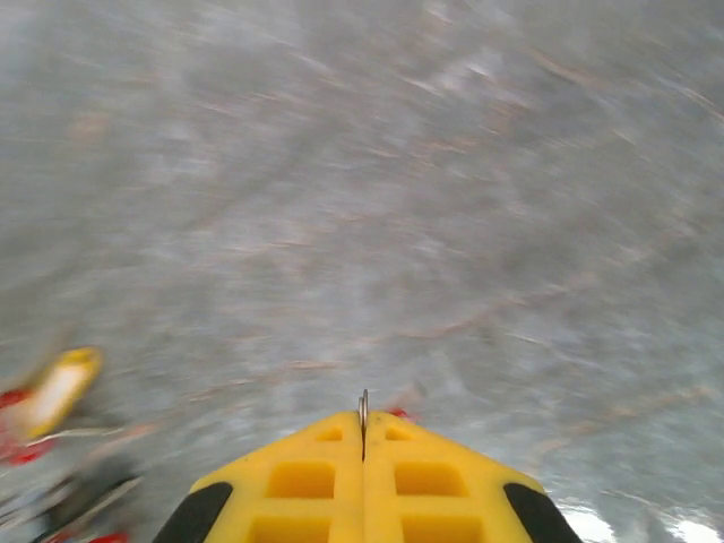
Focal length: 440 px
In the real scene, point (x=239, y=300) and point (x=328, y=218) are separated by 6 centimetres, point to point.
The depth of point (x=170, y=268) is 22 centimetres.
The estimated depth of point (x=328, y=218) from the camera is 19 centimetres.
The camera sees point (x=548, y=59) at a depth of 16 centimetres.
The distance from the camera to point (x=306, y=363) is 19 centimetres.
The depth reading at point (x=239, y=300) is 21 centimetres.
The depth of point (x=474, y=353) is 17 centimetres.
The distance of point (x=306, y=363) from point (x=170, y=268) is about 9 centimetres.
